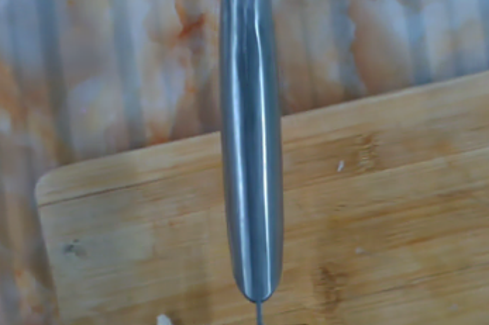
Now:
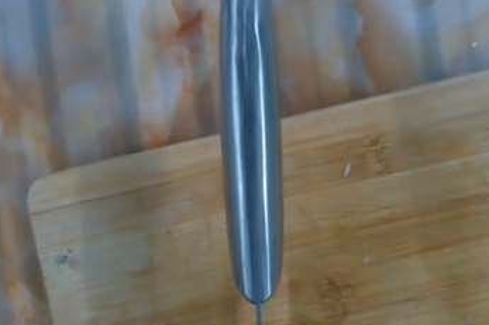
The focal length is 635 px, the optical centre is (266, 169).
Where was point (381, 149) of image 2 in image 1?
[372, 147]
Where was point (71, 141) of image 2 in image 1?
[77, 136]
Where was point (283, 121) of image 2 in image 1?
[283, 119]
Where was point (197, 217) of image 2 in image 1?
[199, 209]
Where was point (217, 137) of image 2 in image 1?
[218, 134]
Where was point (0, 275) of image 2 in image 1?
[7, 264]
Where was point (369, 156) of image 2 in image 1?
[362, 154]
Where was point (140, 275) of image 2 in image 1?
[143, 264]
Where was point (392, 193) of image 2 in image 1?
[383, 188]
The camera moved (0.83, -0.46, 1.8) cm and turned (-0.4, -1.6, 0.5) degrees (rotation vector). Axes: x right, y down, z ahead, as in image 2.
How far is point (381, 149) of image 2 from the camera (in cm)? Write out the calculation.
In image 1: (372, 147)
Lens distortion: small
Corrected for the turn = (372, 147) rotated by (0.4, 1.6, -0.5) degrees = (390, 141)
Parallax in x = 390 - 381 = 9 px, too small to triangulate
Estimated depth: about 31.1 cm
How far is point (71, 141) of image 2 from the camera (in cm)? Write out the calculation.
In image 1: (77, 136)
Lens distortion: small
Corrected for the turn = (77, 136) rotated by (0.4, 1.6, -0.5) degrees = (96, 133)
Parallax in x = 96 - 71 = 25 px
Pixels from centre = 96 - 266 = -170 px
Depth = (focal length * move right - pixels from centre * move ahead) / parallax = (635 * 0.83 - (-170) * 1.8) / 25 = (527.05 - (-306)) / 25 = 833.05 / 25 = 33.3 cm
